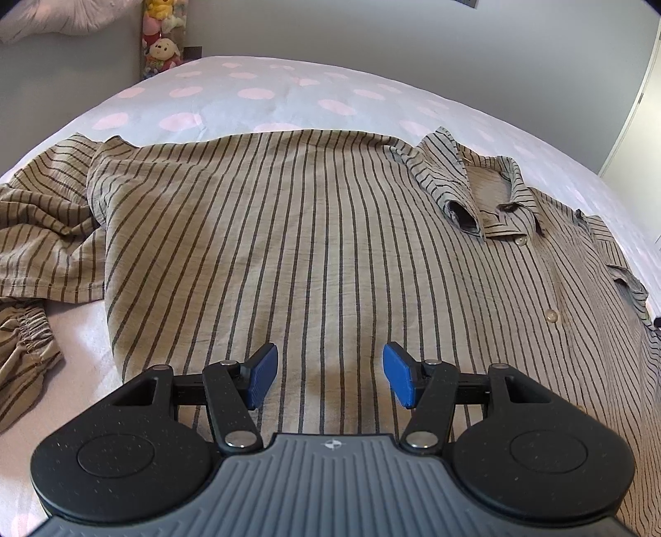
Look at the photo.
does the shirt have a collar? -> Yes, the shirt has a collar.
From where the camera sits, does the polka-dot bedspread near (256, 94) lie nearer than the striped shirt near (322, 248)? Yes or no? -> no
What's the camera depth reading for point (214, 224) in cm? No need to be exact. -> 24
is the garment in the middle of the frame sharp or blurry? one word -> Sharp
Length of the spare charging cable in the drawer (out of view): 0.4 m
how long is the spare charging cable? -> 0.4 m
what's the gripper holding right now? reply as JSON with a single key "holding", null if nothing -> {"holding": null}
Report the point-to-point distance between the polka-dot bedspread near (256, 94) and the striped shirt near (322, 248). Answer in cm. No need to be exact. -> 42
